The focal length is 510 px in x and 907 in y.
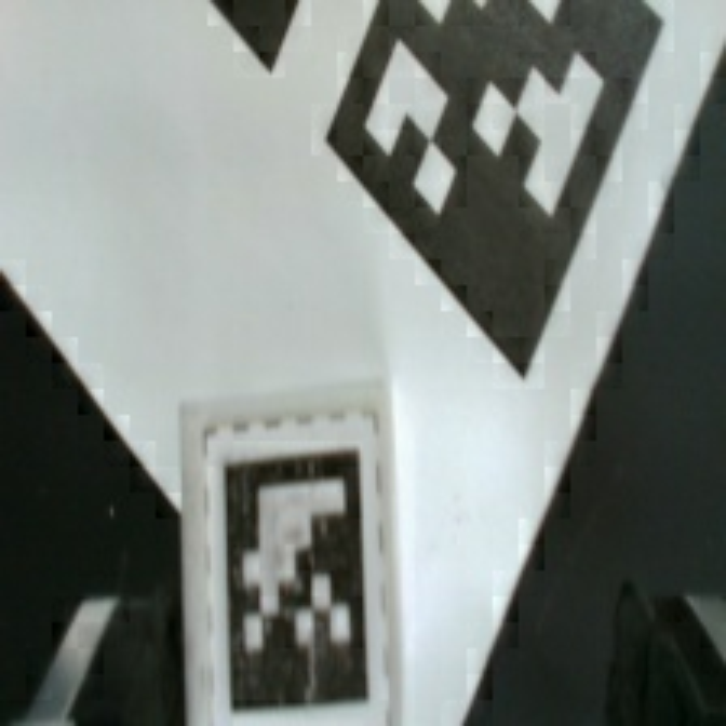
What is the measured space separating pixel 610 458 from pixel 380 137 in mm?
57

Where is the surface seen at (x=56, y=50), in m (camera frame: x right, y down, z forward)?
(-0.068, -0.038, 0.112)

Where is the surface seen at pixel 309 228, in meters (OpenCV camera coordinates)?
(-0.012, -0.015, 0.106)

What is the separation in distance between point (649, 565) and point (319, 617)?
65 mm

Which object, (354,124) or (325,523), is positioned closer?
(325,523)

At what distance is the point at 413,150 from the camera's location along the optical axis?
0.342 ft

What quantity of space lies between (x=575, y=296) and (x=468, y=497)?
30 millimetres

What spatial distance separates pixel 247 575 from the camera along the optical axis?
0.245 feet

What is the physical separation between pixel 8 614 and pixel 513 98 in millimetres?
122

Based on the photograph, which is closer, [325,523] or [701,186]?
[325,523]

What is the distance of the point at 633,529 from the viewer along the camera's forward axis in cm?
9.8

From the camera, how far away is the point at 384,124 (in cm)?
10.5

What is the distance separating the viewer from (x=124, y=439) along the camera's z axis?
0.355ft

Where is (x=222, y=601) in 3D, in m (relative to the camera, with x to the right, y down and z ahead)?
(-0.021, 0.020, 0.075)

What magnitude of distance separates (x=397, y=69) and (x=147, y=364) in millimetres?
63

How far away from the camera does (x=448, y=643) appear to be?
101 millimetres

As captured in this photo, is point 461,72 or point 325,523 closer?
point 325,523

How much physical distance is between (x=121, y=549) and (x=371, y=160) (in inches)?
2.72

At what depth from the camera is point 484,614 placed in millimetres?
100

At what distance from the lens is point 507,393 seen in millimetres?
101

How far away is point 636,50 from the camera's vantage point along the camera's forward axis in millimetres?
101
